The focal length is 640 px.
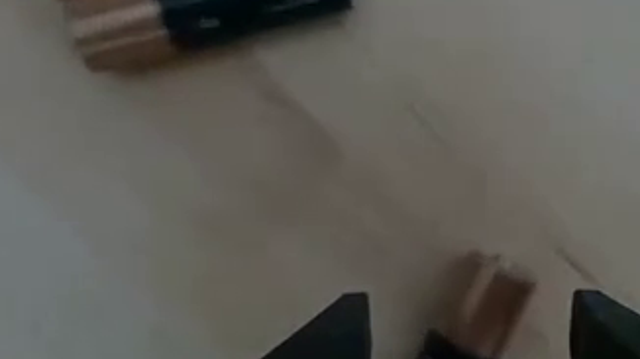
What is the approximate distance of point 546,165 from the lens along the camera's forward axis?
0.388ft

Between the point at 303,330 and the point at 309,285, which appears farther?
the point at 309,285

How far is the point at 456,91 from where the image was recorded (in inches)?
4.73

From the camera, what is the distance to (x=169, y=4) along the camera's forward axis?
11.4 cm

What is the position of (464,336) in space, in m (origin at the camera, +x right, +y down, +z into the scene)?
(0.026, 0.028, 0.110)

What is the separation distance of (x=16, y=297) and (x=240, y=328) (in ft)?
0.145

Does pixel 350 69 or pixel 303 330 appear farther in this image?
pixel 350 69

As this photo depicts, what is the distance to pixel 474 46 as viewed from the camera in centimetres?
12.0

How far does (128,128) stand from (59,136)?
0.013 metres

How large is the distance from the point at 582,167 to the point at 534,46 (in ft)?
0.081

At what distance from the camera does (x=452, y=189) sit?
12.1cm

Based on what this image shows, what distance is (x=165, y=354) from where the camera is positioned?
128mm

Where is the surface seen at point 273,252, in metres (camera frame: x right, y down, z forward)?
(-0.008, 0.014, 0.125)

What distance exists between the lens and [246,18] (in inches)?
4.52

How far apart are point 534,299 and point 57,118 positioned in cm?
9.8

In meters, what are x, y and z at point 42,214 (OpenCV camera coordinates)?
(-0.053, 0.007, 0.130)

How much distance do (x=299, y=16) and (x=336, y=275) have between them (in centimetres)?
4.8

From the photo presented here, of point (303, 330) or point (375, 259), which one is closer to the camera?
point (303, 330)

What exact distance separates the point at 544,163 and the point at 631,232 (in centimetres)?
2.1

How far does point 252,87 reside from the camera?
0.125m

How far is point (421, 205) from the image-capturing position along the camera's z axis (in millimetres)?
121
